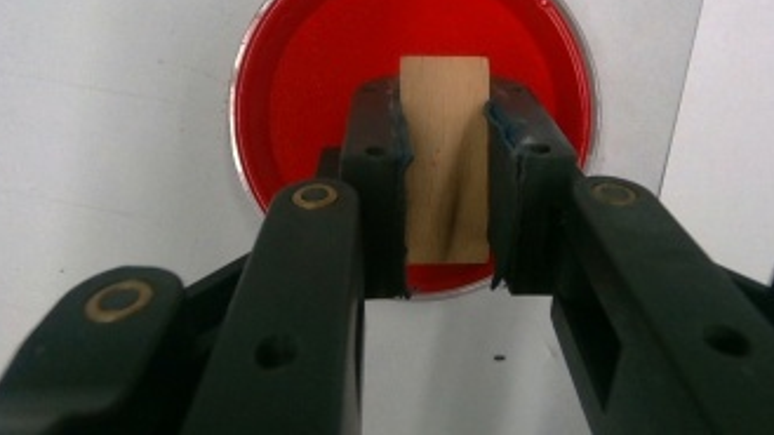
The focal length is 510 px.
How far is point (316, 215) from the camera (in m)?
0.07
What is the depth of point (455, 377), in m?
0.13
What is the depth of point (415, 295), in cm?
10.8
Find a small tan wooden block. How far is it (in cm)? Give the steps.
Pixel: (443, 81)
Endpoints: (444, 57), (444, 262)
Span in the image = 262 - 57 = 205 px
Actual span ≈ 3.9 cm
Distance = focal length * actual span / span in the image = 510 * 3.9 / 205 = 9.7 cm
